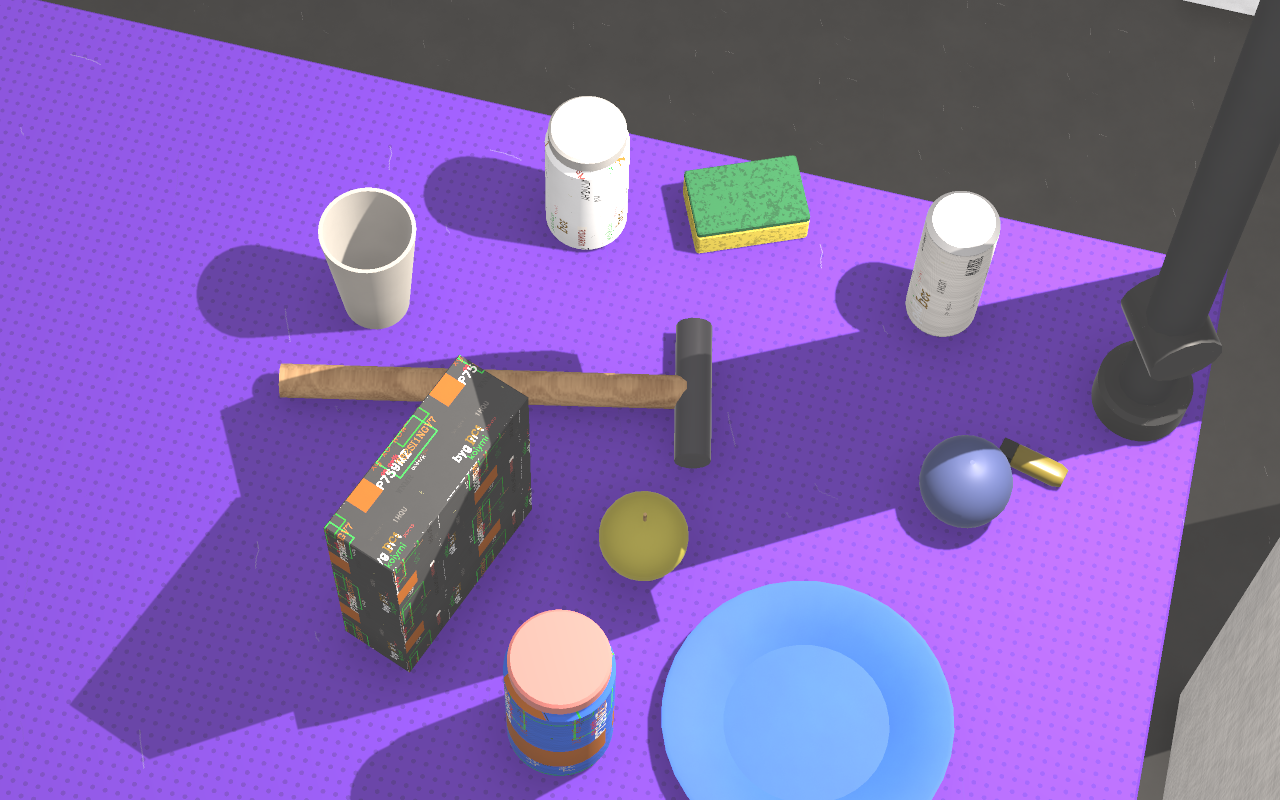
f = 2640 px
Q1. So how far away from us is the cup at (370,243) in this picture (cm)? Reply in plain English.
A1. Approximately 196 cm.

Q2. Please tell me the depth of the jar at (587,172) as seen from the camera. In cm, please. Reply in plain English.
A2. Roughly 190 cm.

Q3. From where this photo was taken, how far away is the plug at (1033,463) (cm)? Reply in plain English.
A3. About 192 cm.

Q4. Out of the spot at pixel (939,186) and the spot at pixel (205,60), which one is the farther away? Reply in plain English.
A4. The spot at pixel (939,186), I'd say.

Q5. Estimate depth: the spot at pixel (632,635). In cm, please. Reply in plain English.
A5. Somewhere near 187 cm.

